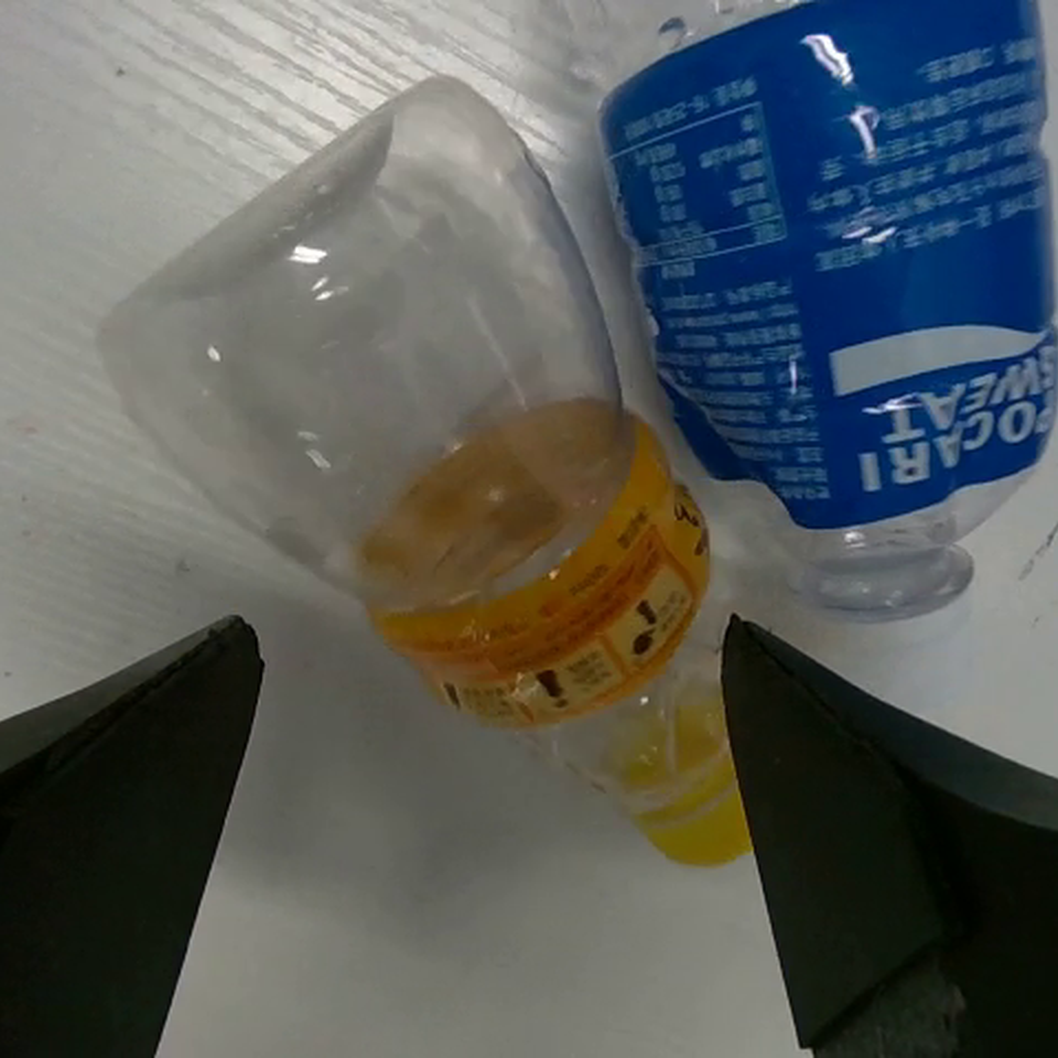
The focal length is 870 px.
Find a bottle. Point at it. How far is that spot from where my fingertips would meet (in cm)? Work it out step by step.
Where the fingertips would meet: at (488, 638), depth ~ 14.9 cm
Bottle: at (375, 369), depth ~ 15.7 cm
Ahead = object depth - fingertip depth = 15.7 - 14.9 = 0.8 cm
Right of the fingertips ~ -2.1 cm
Down from the fingertips ~ -4.8 cm
Distance = sqrt(ahead**2 + right**2 + down**2) = sqrt(0.8**2 + (-2.1)**2 + (-4.8)**2) = 5.3 cm
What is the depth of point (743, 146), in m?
0.109
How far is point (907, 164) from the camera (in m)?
0.107
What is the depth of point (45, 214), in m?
0.154
